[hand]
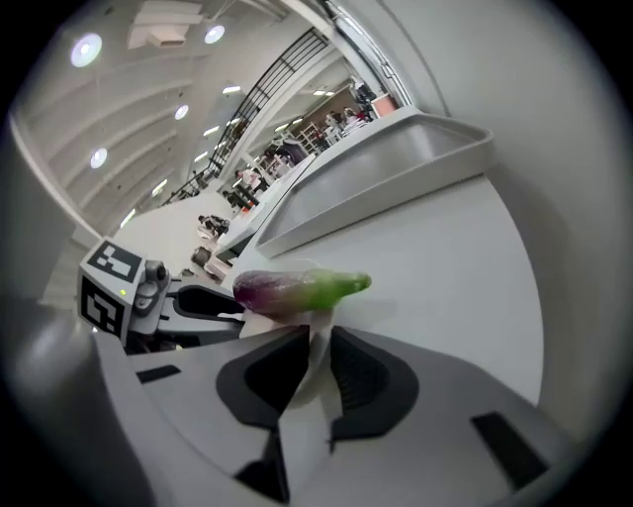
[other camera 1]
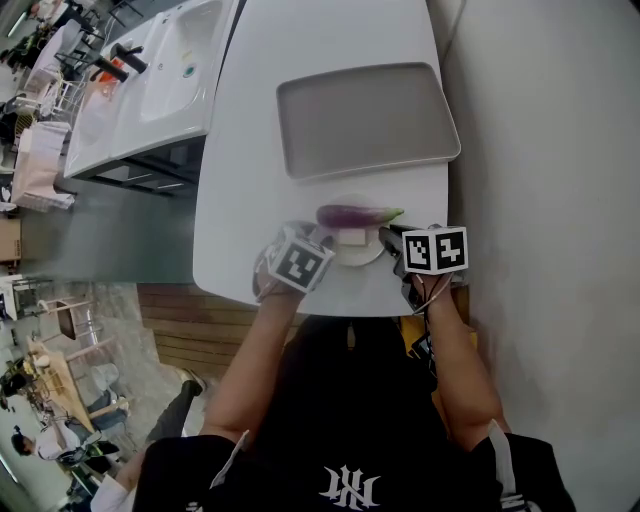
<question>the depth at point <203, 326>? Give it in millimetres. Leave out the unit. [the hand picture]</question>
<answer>133</answer>
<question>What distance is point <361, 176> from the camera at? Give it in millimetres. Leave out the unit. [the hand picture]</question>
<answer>225</answer>
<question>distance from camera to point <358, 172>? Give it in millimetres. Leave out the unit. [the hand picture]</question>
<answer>242</answer>
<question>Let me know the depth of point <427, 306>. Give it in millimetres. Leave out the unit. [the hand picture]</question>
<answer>75</answer>
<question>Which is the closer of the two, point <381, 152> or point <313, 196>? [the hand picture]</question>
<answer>point <381, 152></answer>
